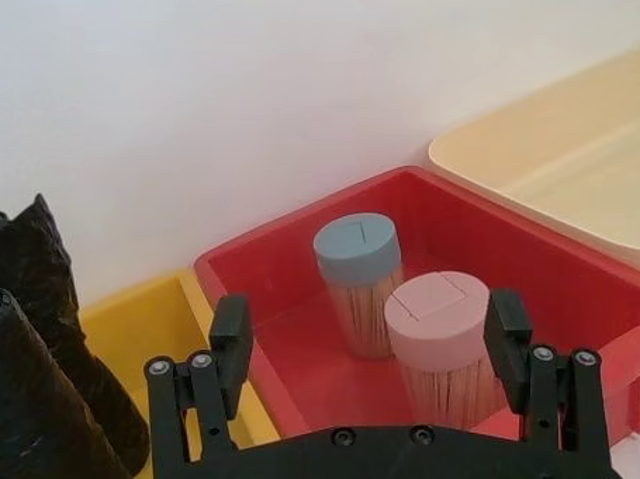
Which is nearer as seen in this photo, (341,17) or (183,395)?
(183,395)

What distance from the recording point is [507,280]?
33.9 cm

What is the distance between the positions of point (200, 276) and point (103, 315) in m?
0.067

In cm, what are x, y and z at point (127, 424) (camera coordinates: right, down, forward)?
(-10.9, 10.5, 31.6)

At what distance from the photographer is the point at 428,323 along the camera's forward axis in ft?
0.795

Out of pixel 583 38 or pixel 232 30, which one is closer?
pixel 232 30

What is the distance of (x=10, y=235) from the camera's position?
0.254 meters

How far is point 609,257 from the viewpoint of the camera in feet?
0.870

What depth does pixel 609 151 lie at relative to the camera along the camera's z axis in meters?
0.495

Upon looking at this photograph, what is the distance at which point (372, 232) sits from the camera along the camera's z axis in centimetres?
32.5

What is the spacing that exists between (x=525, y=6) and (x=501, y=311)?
0.365m

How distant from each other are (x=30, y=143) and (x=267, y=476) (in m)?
0.302

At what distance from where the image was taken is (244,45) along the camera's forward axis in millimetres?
366

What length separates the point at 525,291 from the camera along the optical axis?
325 millimetres

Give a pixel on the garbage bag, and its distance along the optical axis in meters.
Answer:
(2, 423), 0.178 meters

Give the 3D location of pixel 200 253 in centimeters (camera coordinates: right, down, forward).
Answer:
(-8.5, 1.0, 40.2)

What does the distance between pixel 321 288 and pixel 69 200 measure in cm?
18.3

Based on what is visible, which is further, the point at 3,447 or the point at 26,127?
the point at 26,127
